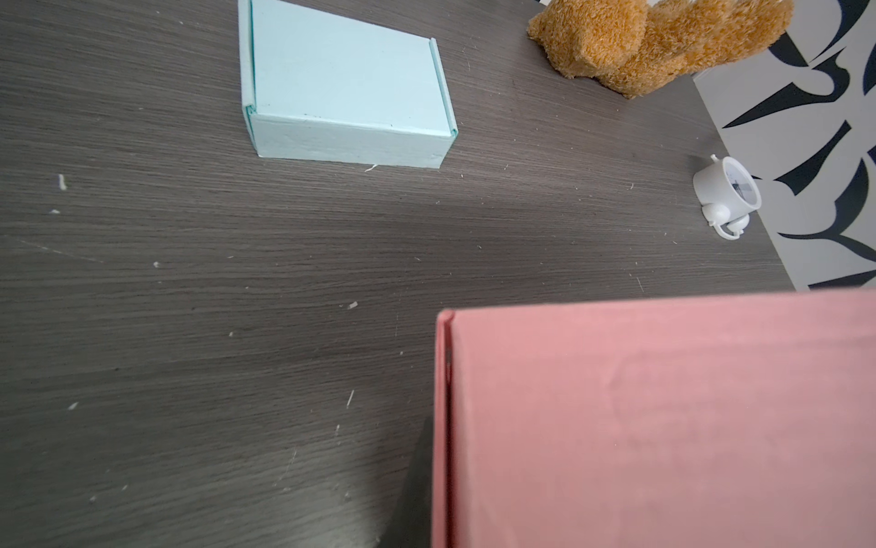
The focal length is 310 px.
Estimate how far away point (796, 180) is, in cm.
54.6
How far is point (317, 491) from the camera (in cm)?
17.7
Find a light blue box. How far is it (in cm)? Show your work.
Position in the image: (345, 96)
Edges: (241, 76), (448, 91)
Apparent span = √((448 − 241)² + (91 − 76)²) = 208 px
Real span ≈ 15.4 cm
Distance from the camera = focal length × real span / apparent span = 310 × 15.4 / 208 = 23.0 cm
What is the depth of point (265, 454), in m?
0.174
